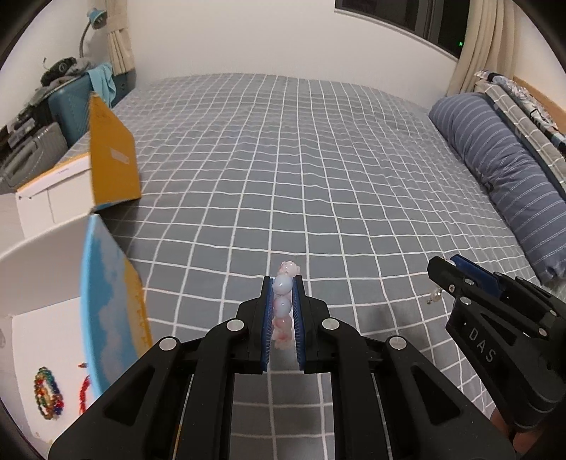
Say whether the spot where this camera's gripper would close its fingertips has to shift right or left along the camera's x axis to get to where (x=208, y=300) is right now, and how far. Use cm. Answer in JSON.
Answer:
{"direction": "left", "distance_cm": 8.0}

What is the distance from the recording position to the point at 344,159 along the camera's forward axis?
46.7 cm

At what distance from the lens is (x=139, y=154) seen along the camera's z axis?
42.9 cm

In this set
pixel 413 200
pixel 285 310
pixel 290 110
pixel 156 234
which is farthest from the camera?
pixel 290 110

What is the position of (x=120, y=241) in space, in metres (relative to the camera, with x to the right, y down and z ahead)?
(-0.236, 0.013, 0.255)

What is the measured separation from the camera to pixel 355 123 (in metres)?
0.625

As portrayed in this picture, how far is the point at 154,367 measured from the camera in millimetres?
47

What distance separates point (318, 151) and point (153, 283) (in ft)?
1.398

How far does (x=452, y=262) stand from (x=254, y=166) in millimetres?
364

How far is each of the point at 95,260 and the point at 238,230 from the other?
195 mm

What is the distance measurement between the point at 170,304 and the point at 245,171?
0.274 metres

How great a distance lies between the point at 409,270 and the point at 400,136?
0.583m

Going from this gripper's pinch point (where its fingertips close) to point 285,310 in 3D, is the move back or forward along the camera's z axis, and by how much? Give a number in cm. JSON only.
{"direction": "back", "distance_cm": 1.9}

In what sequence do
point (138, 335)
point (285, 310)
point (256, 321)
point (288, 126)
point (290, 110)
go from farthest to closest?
point (290, 110) > point (288, 126) > point (138, 335) > point (285, 310) > point (256, 321)

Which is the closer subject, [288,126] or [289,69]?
[288,126]

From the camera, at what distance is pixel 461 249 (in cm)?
30.6

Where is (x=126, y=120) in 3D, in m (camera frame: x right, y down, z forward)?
(-0.570, -0.411, 0.570)

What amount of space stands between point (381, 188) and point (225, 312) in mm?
372

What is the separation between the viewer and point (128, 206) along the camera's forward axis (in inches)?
12.23

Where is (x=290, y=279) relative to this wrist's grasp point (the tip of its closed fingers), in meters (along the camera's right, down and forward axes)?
(0.005, -0.009, -0.014)

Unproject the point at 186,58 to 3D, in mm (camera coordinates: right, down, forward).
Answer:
(-445, -818, 702)

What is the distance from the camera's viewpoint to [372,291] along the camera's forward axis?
247 mm

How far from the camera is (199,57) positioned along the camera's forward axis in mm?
709

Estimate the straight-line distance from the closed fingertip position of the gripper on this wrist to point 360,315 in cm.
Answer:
14.3

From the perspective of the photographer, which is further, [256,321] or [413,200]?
[413,200]

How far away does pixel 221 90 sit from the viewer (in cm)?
67.5

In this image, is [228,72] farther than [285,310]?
Yes
